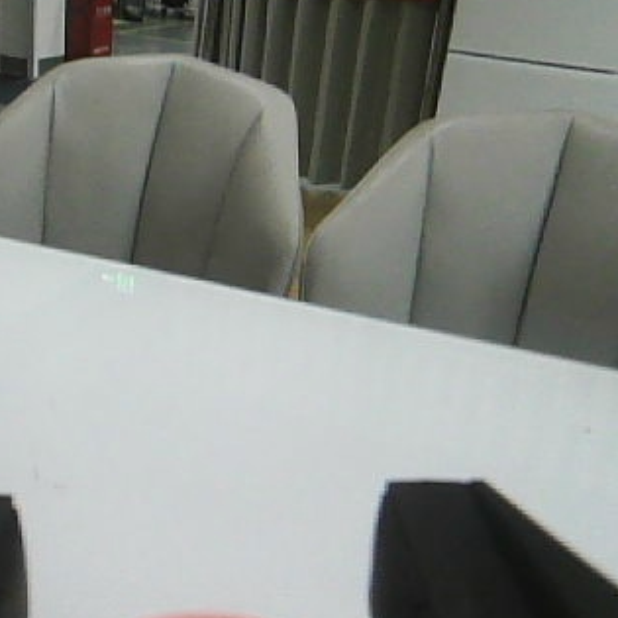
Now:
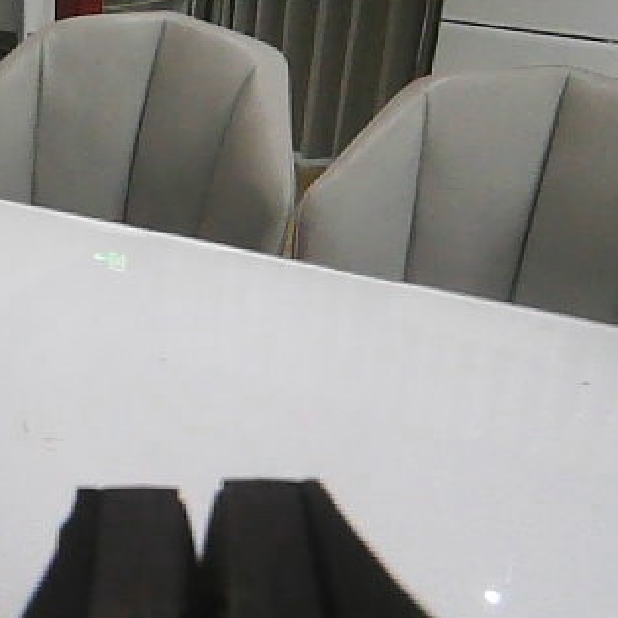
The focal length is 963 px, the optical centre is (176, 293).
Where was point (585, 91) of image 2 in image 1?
[588, 136]
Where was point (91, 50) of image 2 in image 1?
[101, 90]
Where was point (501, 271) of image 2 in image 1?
[505, 312]
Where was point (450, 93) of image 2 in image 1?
[454, 137]
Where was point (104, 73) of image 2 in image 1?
[115, 113]
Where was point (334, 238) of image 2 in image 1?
[340, 278]
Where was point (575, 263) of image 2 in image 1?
[579, 306]
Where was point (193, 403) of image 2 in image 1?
[200, 452]
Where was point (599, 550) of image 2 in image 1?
hidden
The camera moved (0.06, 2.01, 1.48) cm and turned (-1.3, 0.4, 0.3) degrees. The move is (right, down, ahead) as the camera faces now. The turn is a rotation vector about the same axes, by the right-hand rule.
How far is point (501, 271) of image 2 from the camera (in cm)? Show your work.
Same point in image 1: (505, 312)
Lens distortion: small
Corrected for the turn = (505, 312) rotated by (1.3, -0.4, -0.3) degrees = (497, 288)
Parallax in y = 288 - 271 = 17 px
Pixels from centre = 288 - 293 = -5 px
Depth = (focal length * move down - pixels from centre * move ahead) / parallax = (963 * 2.01 - (-5) * 1.48) / 17 = (1935.63 - (-7.4)) / 17 = 1943.03 / 17 = 114.3 cm
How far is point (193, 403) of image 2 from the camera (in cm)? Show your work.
Same point in image 1: (200, 452)
Lens distortion: small
Corrected for the turn = (200, 452) rotated by (1.3, -0.4, -0.3) degrees = (194, 430)
Parallax in y = 430 - 403 = 27 px
Pixels from centre = 430 - 293 = 137 px
Depth = (focal length * move down - pixels from centre * move ahead) / parallax = (963 * 2.01 - 137 * 1.48) / 27 = (1935.63 - 202.76) / 27 = 1732.87 / 27 = 64.2 cm
